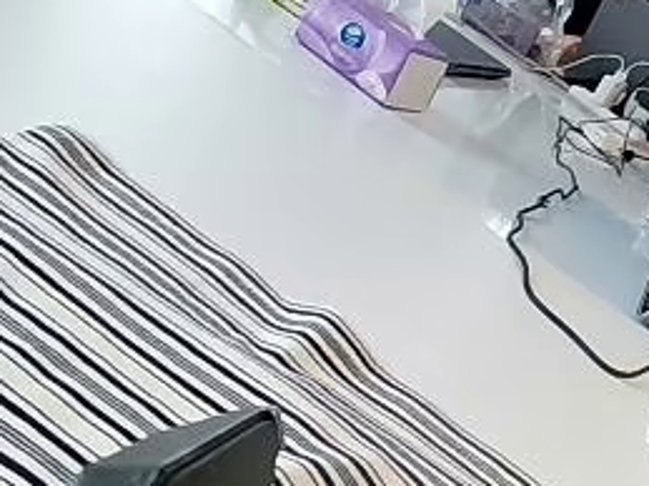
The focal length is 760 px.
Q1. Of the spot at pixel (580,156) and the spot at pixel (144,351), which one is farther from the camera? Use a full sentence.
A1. Between the spot at pixel (144,351) and the spot at pixel (580,156), the more distant from the lens is the spot at pixel (580,156).

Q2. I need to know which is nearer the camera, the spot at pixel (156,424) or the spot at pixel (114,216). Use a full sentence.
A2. Of the spot at pixel (156,424) and the spot at pixel (114,216), the lower depth value goes to the spot at pixel (156,424).

